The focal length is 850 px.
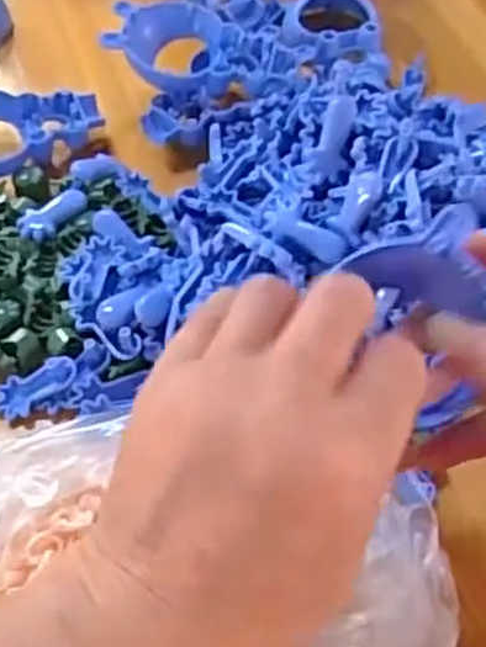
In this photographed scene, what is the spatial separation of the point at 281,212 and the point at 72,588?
0.224 metres

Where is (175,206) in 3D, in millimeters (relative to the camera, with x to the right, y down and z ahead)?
(-32, -56, 410)

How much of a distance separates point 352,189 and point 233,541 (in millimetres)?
221

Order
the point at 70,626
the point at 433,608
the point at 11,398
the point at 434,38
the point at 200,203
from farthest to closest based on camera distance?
the point at 434,38 > the point at 200,203 > the point at 11,398 > the point at 433,608 > the point at 70,626

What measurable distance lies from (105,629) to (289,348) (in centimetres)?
8.5

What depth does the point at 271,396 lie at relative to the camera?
21.6cm

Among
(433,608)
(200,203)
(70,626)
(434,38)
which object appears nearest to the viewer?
(70,626)

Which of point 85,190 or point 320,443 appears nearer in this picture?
point 320,443

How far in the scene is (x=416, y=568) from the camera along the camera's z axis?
30.1cm

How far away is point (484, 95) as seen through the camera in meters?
0.515

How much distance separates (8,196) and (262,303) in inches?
9.48

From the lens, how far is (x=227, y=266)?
1.232 ft

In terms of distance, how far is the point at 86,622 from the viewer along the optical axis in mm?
203

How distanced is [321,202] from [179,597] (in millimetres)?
237

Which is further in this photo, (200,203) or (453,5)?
(453,5)

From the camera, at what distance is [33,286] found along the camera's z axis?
395 millimetres

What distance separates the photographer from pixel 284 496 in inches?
8.08

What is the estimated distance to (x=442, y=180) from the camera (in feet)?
1.247

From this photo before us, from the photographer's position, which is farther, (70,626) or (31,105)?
(31,105)

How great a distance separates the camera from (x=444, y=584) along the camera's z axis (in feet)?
1.011

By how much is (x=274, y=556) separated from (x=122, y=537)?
0.127 ft

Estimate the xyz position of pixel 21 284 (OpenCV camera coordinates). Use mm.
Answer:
(-104, -19, 396)

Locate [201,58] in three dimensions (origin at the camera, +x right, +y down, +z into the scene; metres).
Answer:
(-0.024, -0.151, 0.498)
